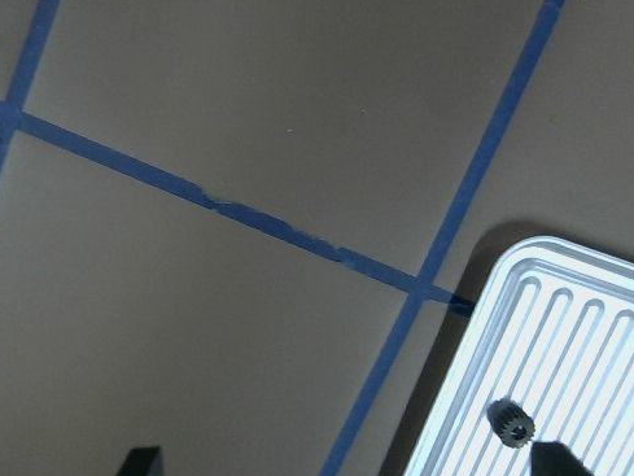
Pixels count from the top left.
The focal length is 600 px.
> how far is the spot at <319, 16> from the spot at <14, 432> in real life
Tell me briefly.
Straight line: 11.4 inches.
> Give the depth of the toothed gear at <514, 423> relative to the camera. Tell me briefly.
I'd estimate 13.8 inches.
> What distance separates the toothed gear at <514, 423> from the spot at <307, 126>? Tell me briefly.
Best guess: 8.1 inches.
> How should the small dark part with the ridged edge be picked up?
Grip it gently by its sides.
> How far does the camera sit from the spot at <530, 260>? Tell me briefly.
Approximately 13.4 inches.
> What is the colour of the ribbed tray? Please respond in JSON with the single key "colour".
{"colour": "white"}
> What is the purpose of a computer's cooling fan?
A cooling fan moves air through the computer to carry heat away from its components.
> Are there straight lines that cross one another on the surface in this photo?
Yes, there are.
